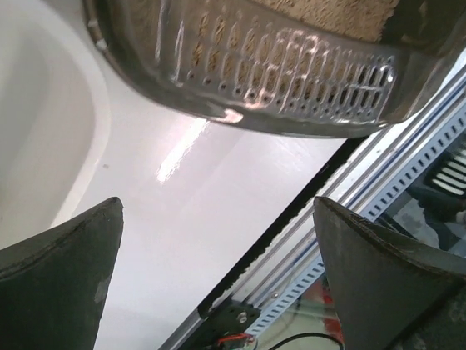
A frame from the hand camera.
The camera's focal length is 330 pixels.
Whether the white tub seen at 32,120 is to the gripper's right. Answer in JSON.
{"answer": false}
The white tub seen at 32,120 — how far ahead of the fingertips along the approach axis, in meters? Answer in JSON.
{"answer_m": 0.086}
